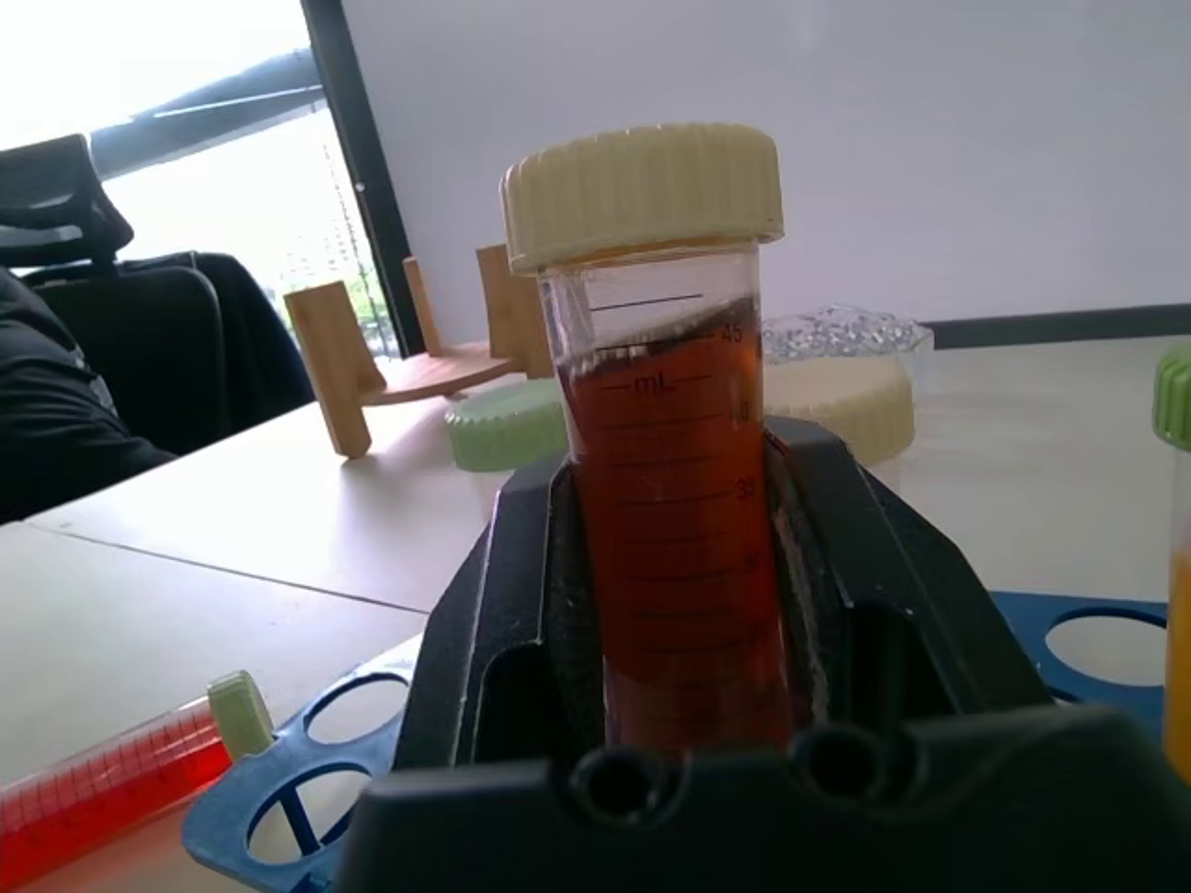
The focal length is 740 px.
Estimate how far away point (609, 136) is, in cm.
7.3
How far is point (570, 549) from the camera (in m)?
0.080
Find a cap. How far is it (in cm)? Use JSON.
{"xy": [655, 185], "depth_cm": 7.3}
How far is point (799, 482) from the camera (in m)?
0.077
